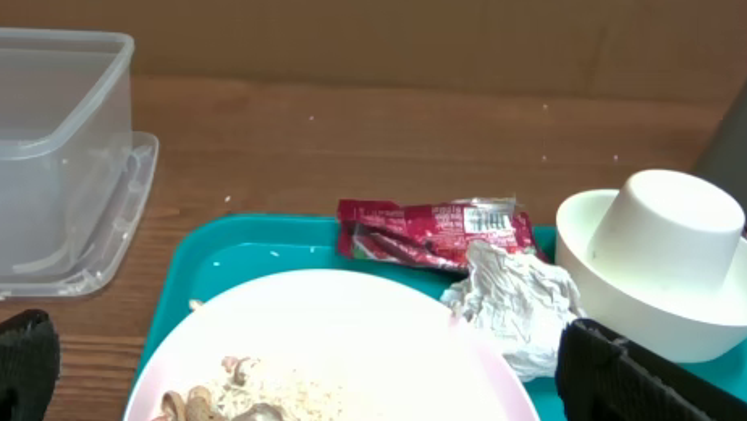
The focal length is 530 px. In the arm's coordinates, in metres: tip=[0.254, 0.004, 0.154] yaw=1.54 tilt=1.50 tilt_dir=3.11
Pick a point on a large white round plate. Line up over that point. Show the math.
Large white round plate: pixel (314, 316)
Where the gripper would land: below the picture
Gap right in the picture ~ 0.012 m
Gap up in the picture ~ 0.143 m
Picture right, in the arm's axes = (cos(yaw), sin(yaw)) = (cos(1.54), sin(1.54)) = (0.031, 1.000)
Picture up, in the arm's axes = (-sin(yaw), cos(yaw)) = (-1.000, 0.031)
Move = gap right * picture right + gap up * picture up = 0.012 * (0.031, 1.000) + 0.143 * (-1.000, 0.031) = (-0.143, 0.016) m
New position = tip + move = (0.254, 0.004) + (-0.143, 0.016) = (0.111, 0.020) m
Distance to move = sqrt((-0.143)**2 + 0.016**2) = 0.144 m
Lined up before the move (within 0.02 m)? 0.144 >= 0.02, so no
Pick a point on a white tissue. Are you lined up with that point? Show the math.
White tissue: pixel (519, 303)
Where the gripper would land: below the picture
Gap right in the picture ~ 0.120 m
Gap up in the picture ~ 0.138 m
Picture right, in the arm's axes = (cos(yaw), sin(yaw)) = (cos(1.54), sin(1.54)) = (0.031, 1.000)
Picture up, in the arm's axes = (-sin(yaw), cos(yaw)) = (-1.000, 0.031)
Move = gap right * picture right + gap up * picture up = 0.120 * (0.031, 1.000) + 0.138 * (-1.000, 0.031) = (-0.134, 0.124) m
New position = tip + move = (0.254, 0.004) + (-0.134, 0.124) = (0.120, 0.128) m
Distance to move = sqrt((-0.134)**2 + 0.124**2) = 0.183 m
Lined up (within 0.02 m)? 0.183 >= 0.02, so no
